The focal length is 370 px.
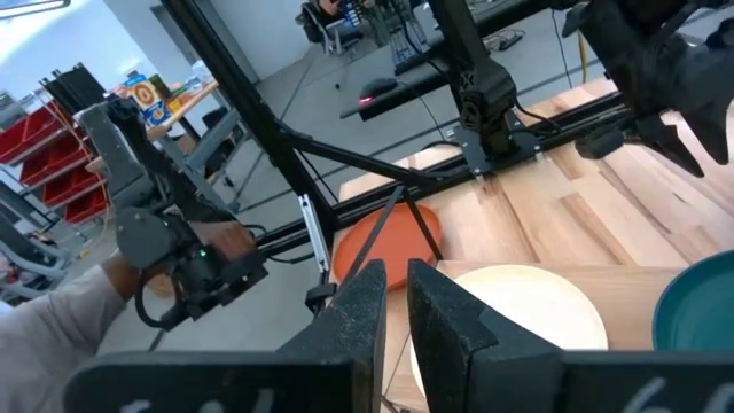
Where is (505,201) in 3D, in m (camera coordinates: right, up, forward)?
(0.230, 0.012, 0.605)

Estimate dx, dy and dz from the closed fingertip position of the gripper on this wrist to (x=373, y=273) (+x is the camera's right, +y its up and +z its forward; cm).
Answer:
(-0.8, 0.2, -1.6)

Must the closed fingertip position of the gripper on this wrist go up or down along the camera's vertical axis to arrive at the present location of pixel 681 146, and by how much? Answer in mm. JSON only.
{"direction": "up", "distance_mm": 85}

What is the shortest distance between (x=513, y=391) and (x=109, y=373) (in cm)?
4.6

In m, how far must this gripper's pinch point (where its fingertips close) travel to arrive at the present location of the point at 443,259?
0.461

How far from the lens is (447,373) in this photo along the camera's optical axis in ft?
0.239

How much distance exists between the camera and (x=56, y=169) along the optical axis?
11.414 feet

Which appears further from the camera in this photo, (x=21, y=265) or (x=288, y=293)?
(x=21, y=265)

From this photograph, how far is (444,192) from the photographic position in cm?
70.0

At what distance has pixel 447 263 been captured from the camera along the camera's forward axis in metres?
0.530

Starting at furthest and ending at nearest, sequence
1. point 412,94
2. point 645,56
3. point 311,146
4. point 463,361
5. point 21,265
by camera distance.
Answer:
1. point 21,265
2. point 412,94
3. point 311,146
4. point 645,56
5. point 463,361

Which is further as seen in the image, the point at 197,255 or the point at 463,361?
the point at 197,255

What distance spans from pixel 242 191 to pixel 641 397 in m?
3.649

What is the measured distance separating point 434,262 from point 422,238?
0.184 ft

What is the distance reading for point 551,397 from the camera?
0.040 meters

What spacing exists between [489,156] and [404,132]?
1.966m

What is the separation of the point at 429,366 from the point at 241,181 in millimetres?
3735

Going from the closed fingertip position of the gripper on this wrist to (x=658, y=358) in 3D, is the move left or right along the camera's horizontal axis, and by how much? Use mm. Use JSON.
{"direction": "right", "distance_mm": 18}

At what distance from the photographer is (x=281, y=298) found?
6.855ft

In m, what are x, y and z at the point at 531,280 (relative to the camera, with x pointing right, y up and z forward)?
(0.184, -0.079, 0.407)

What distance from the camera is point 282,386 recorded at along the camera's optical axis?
0.035 metres

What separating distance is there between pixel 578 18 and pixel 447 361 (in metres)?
0.431

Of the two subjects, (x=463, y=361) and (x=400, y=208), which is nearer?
(x=463, y=361)

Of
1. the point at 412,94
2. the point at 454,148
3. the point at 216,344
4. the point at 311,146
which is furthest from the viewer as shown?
the point at 216,344

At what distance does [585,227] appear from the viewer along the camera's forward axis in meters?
0.495

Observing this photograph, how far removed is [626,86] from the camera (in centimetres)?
37.5

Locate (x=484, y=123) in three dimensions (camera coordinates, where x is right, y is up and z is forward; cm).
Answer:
(20.4, 14.5, 62.9)
